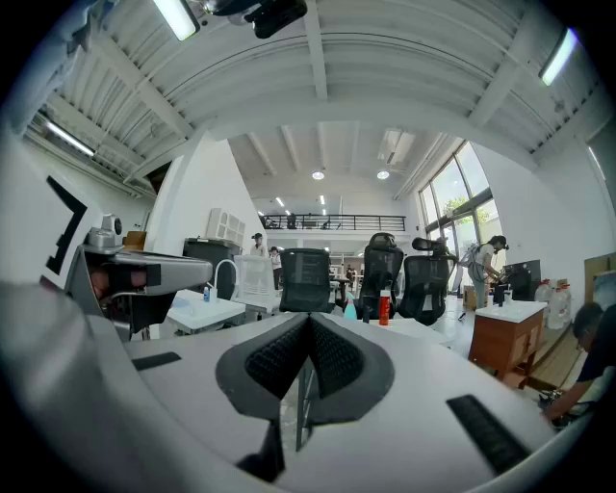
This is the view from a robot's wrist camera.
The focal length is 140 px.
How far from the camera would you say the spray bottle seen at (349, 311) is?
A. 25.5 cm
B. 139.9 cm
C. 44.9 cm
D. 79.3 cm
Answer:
D
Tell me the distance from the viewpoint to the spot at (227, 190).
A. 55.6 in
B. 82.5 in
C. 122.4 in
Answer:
C
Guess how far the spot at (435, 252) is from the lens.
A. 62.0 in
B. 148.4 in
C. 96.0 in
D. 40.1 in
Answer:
D
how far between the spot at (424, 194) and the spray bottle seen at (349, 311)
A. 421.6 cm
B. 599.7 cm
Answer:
B
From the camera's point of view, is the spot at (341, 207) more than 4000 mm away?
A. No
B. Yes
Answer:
B
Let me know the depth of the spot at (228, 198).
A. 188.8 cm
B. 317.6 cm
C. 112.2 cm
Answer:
B
